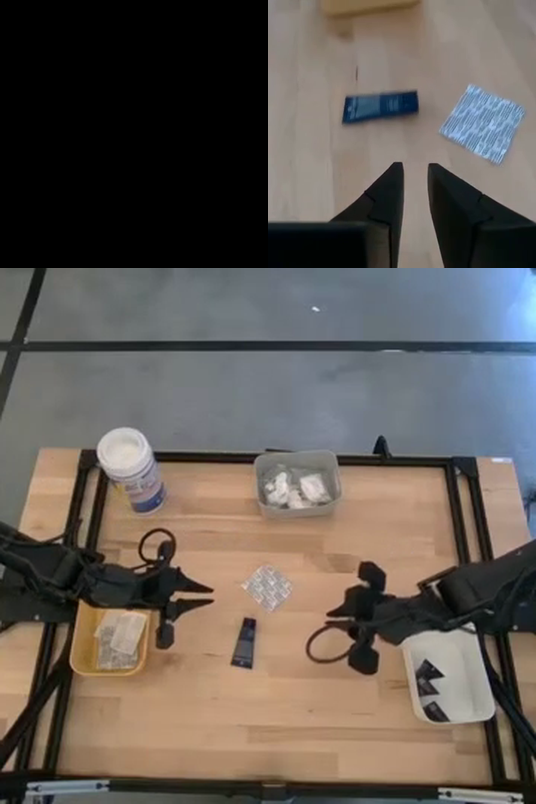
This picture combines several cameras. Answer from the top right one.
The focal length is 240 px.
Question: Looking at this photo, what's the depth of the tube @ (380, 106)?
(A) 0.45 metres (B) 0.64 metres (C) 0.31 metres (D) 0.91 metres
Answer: C

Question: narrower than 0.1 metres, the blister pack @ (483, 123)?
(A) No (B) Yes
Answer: B

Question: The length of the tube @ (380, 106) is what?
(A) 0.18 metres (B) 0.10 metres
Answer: B

